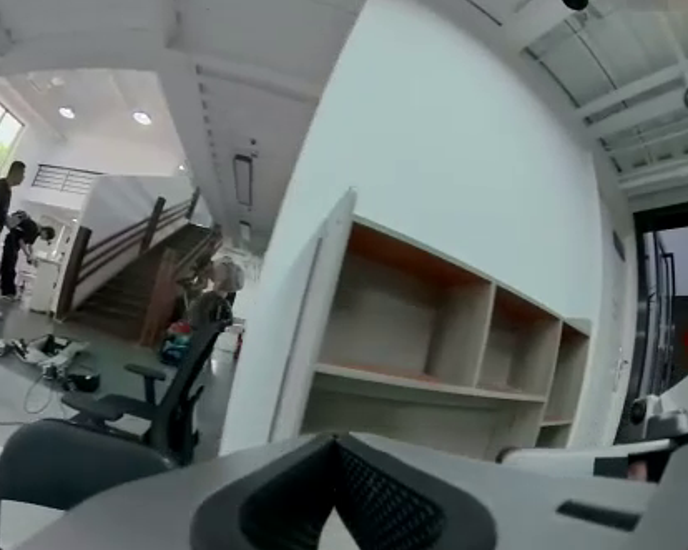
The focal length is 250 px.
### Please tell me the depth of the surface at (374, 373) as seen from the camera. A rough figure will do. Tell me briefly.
The estimated depth of the surface at (374, 373) from the camera is 0.3 m.

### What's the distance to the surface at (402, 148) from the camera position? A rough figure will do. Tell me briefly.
From where the picture was taken, the surface at (402, 148) is about 0.6 m away.

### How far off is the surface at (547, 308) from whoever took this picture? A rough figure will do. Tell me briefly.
From the viewpoint of this photo, the surface at (547, 308) is 0.5 m away.

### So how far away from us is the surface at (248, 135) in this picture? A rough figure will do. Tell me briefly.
From the lens, the surface at (248, 135) is about 2.4 m away.

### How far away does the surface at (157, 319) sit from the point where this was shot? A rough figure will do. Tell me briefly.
From the viewpoint of this photo, the surface at (157, 319) is 2.7 m away.

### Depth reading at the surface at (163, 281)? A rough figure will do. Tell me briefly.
Looking through the camera, the surface at (163, 281) is about 2.9 m away.

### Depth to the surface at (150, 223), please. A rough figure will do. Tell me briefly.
The z-distance from the camera to the surface at (150, 223) is 4.1 m.

